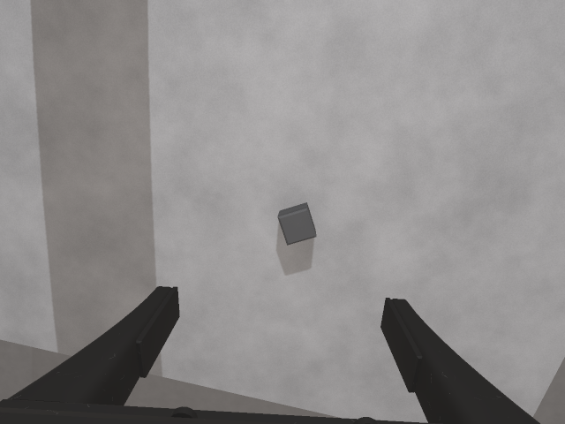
Find the real distance, not the image one, between the block located at (297, 223) and the point at (184, 331). In m, please. Round it. Just the number. 0.15
How far is the point at (290, 278) to the point at (381, 280)? In m, please. Round it. Just the number. 0.07
What depth does the camera see the block located at (297, 223) at? In m, please. Round it. Just the number. 0.21
